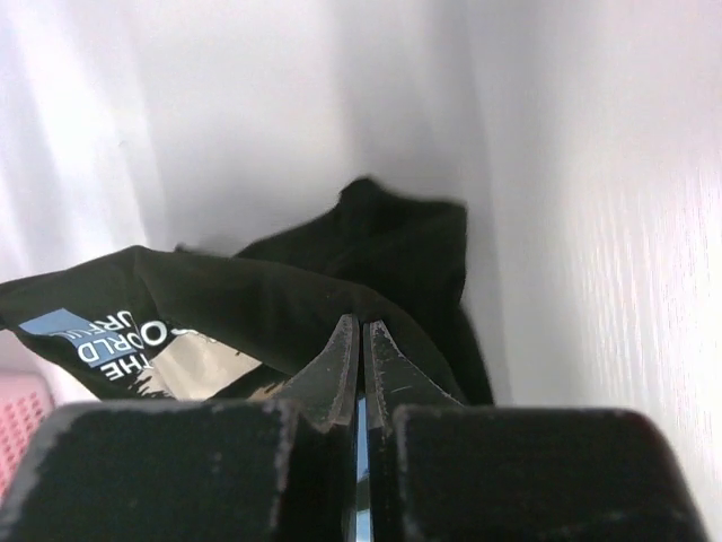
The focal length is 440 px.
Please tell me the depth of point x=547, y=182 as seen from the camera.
Point x=547, y=182 sits about 8 in away.
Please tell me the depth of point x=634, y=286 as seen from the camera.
Point x=634, y=286 sits about 8 in away.
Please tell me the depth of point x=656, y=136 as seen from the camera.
Point x=656, y=136 sits about 7 in away.
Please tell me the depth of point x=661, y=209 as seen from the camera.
Point x=661, y=209 sits about 7 in away.
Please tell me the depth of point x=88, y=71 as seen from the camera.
Point x=88, y=71 sits about 14 in away.
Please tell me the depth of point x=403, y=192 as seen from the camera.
Point x=403, y=192 sits about 10 in away.
